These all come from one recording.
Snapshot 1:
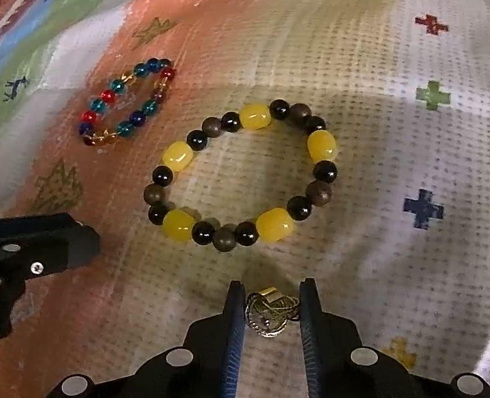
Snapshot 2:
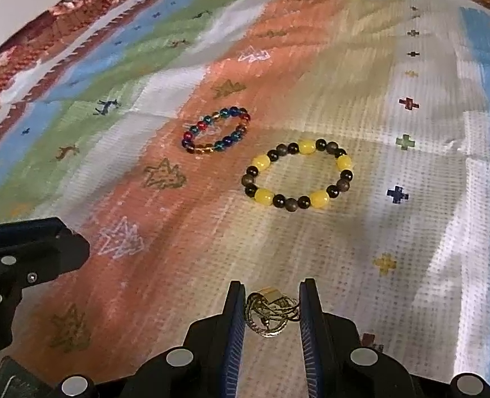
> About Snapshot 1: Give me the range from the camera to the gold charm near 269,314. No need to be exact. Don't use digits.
twelve centimetres
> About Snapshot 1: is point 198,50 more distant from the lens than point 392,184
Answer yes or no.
yes
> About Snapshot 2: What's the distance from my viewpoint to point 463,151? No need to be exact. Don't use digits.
twenty-four centimetres
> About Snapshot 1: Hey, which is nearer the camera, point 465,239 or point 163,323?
point 465,239
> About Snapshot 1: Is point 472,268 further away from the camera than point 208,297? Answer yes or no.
no
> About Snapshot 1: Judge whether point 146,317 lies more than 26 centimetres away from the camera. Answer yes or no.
no
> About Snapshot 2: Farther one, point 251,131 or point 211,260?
point 251,131
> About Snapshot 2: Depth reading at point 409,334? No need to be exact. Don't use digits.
seventeen centimetres
